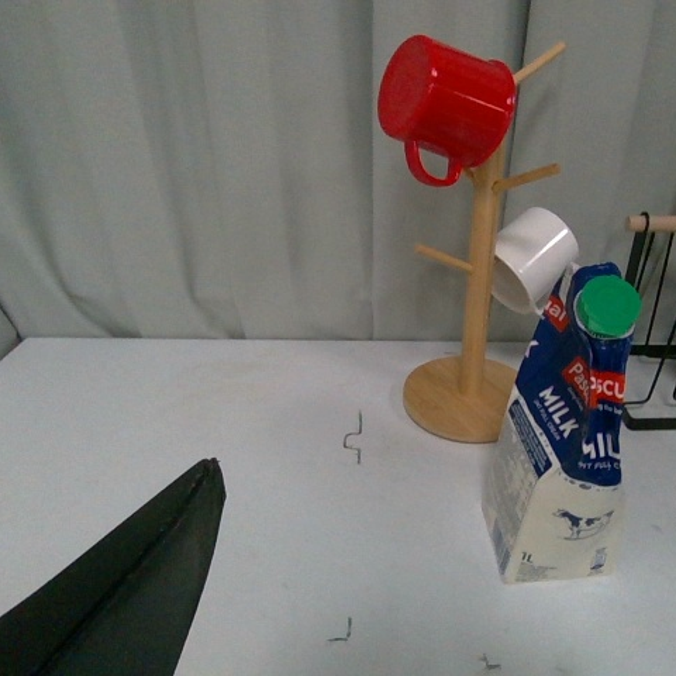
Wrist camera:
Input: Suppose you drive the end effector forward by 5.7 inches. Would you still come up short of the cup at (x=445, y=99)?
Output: Yes.
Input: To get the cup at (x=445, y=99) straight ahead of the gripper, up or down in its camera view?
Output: Up.
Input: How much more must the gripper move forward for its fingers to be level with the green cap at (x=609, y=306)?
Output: Approximately 6.9 inches.
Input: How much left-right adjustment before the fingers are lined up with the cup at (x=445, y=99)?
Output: 1.0 inches to the right.
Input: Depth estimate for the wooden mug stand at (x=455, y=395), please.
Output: Approximately 20.9 inches.
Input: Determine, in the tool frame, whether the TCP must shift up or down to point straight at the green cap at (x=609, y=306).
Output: Down.
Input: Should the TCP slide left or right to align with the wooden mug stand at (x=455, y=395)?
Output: Right.
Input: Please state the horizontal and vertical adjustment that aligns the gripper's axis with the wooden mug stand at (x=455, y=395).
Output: 2.0 inches to the right, then 9.3 inches down.
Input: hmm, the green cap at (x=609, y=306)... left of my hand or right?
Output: Right.
